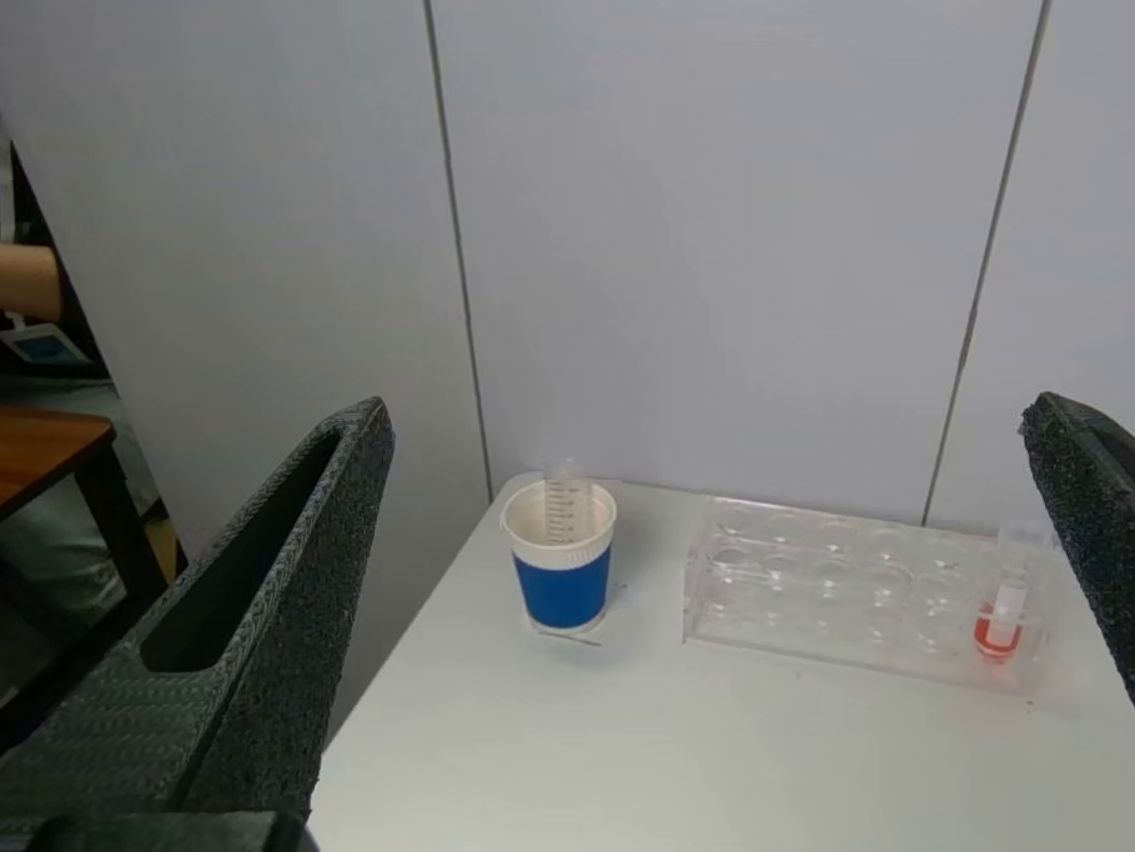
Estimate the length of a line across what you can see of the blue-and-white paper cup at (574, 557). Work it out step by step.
Real size: about 6.7 cm
Endpoints: (514, 555), (610, 559)
Size in pixels = sqrt((610 - 514)^2 + (559 - 555)^2) = 96 px
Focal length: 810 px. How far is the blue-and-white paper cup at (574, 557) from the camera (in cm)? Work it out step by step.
Distance from the camera = focal length * real size / size in pixels = 810 * 6.7 / 96 = 56.5 cm
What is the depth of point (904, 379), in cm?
63.3
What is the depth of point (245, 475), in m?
0.91
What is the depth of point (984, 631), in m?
0.54
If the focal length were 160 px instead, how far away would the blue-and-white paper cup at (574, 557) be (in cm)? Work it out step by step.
Distance from the camera = focal length * real size / size in pixels = 160 * 6.7 / 96 = 11.2 cm
